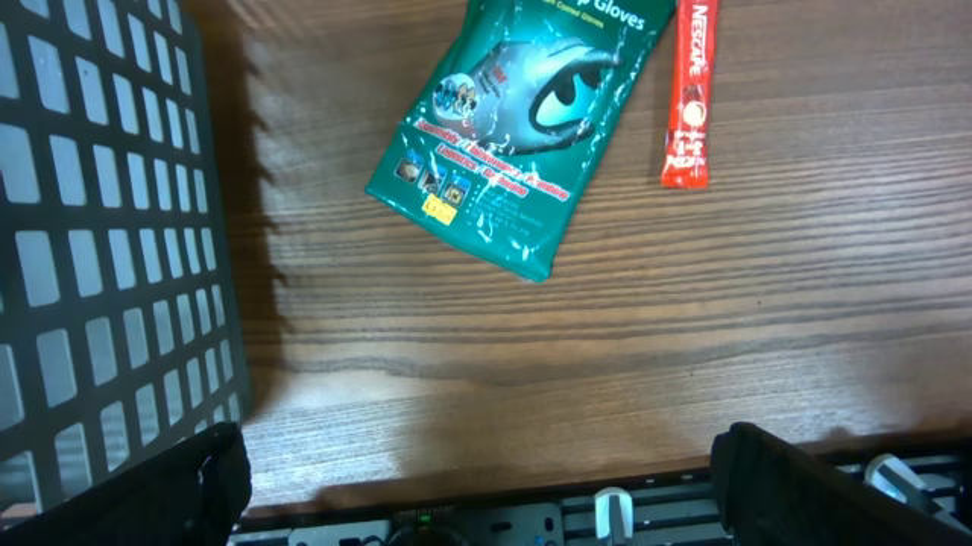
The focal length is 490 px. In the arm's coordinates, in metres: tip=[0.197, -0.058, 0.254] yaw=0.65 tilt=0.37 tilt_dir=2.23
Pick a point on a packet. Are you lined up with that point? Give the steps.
Packet: at (488, 166)
Spot straight below the gripper: (486, 289)
Offset right in the image ≈ 0.000 m
Offset up in the image ≈ 0.086 m
Image right, in the arm's axes = (cos(yaw), sin(yaw)) = (cos(0.65), sin(0.65)) = (0.796, 0.605)
Image up, in the arm's axes = (-sin(yaw), cos(yaw)) = (-0.605, 0.796)
Move = offset right · image right + offset up · image up = 0.000 · (0.796, 0.605) + 0.086 · (-0.605, 0.796) = (-0.052, 0.068) m
Target = tip + move = (0.197, -0.058) + (-0.052, 0.068) = (0.145, 0.010) m
Length of the move = √((-0.052)² + 0.068²) = 0.086 m
Lined up (within 0.02 m)? 0.086 ≥ 0.02, so no
